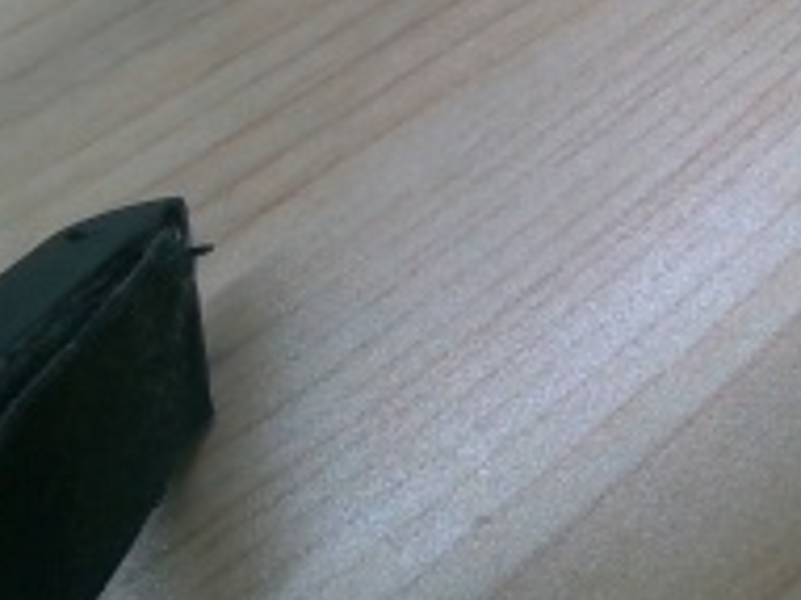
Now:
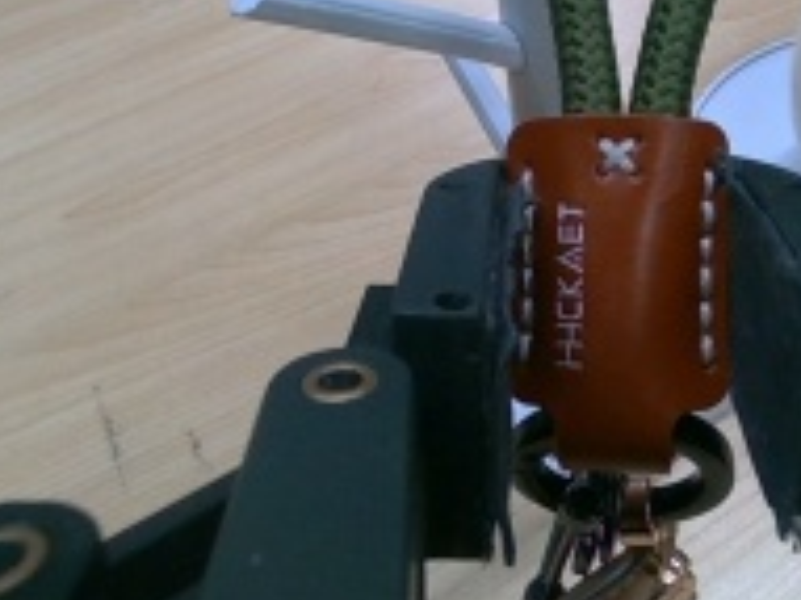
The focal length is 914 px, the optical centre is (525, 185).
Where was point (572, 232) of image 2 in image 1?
moved
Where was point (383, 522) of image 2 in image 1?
on the gripper
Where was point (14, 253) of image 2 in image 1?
out of view
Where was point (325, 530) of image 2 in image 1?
on the gripper
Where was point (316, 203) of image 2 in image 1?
out of view
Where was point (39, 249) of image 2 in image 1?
out of view
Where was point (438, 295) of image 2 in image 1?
on the gripper
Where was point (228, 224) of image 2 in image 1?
out of view
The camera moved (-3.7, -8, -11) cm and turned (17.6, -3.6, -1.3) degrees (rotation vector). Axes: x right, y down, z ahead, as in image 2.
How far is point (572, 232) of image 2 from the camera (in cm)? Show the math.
Same point in image 1: it moved, so can't triangulate
Depth by eye ≈ 9.6 cm
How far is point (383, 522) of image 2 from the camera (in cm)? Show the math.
Same point in image 1: it moves with the camera, so can't triangulate
Depth by eye ≈ 5.8 cm
